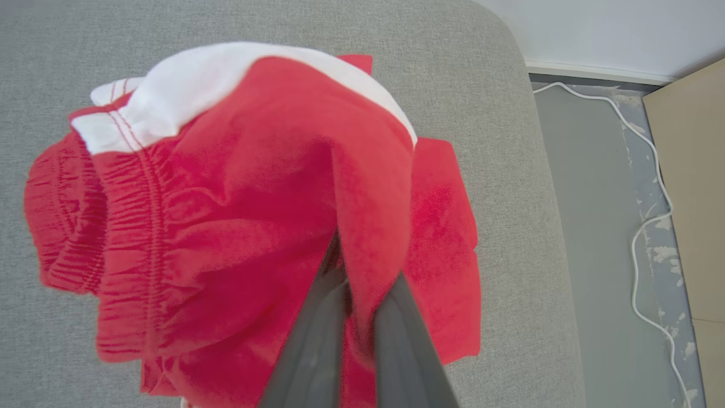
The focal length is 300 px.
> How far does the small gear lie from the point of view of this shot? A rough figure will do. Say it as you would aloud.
Not in view.
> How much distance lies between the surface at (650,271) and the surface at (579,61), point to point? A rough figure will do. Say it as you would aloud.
Forty-nine centimetres.
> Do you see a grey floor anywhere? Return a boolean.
True
